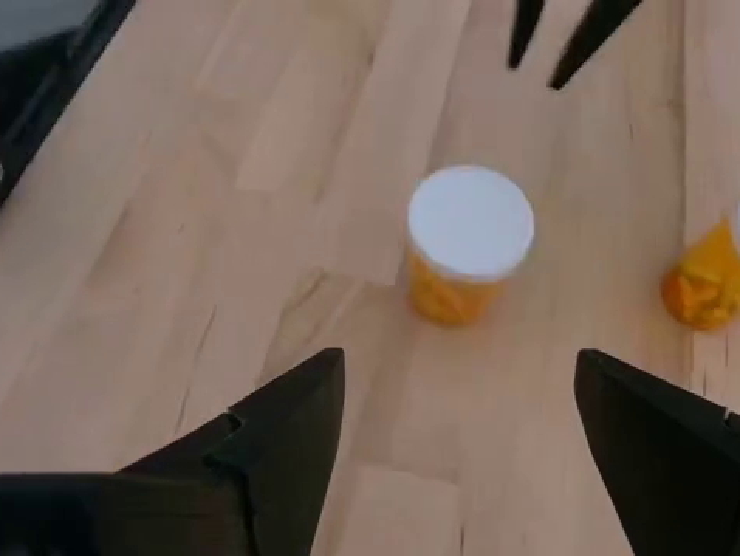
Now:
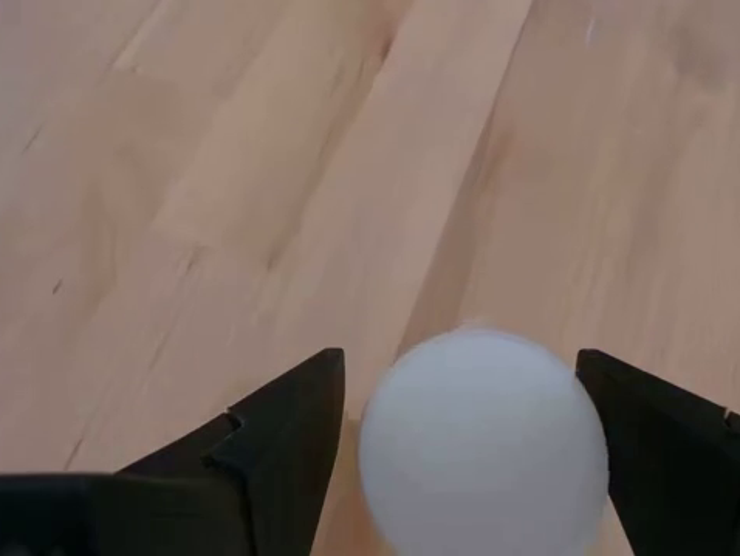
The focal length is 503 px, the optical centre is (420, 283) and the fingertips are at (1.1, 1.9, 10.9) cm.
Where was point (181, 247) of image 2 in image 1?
[256, 194]
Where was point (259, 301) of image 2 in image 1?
[313, 221]
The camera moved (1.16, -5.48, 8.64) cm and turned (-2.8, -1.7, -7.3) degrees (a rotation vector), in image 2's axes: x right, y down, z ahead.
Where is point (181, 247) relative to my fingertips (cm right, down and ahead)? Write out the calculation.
Match in image 1: (256, 194)
Lens distortion: small
Corrected for the turn = (256, 194) rotated by (2.8, 1.7, 7.3) degrees = (285, 150)
Parallax in x = 285 - 181 = 104 px
Pixels from centre = 285 - 420 = -135 px
Depth = (focal length · move right - pixels from centre · move ahead) / parallax = (503 · 1.16 - (-135) · 8.64) / 104 = (583.48 - (-1166.4)) / 104 = 1749.88 / 104 = 16.8 cm
Right of the camera = (x - centre x) · depth / focal length = (181 - 420) · 16.8 / 503 = -8.0 cm
Down from the camera = (y - centre y) · depth / focal length = (247 - 283) · 16.8 / 503 = -1.2 cm
From the fingertips = (right, down, depth) - fingertips = (-8.0, -1.2, 16.8) - (1.1, 1.9, 10.9) = (-9.1, -3.1, 5.9) cm
Between the fingers? no
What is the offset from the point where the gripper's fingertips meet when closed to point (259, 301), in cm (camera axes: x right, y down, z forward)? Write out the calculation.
Match in image 1: (313, 221)
Lens distortion: small
Corrected for the turn = (313, 221) rotated by (2.8, 1.7, 7.3) degrees = (338, 184)
Parallax in y = 184 - 301 = -117 px
Pixels from centre = 184 - 283 = -99 px
Depth = (focal length · move down - pixels from centre · move ahead) / parallax = (503 · (-5.48) - (-99) · 8.64) / (-117) = (-2756.44 - (-855.36)) / (-117) = -1901.08 / (-117) = 16.2 cm
Right of the camera = (x - centre x) · depth / focal length = (259 - 420) · 16.2 / 503 = -5.2 cm
Down from the camera = (y - centre y) · depth / focal length = (301 - 283) · 16.2 / 503 = 0.6 cm
From the fingertips = (right, down, depth) - fingertips = (-5.2, 0.6, 16.2) - (1.1, 1.9, 10.9) = (-6.3, -1.3, 5.3) cm
Between the fingers? no
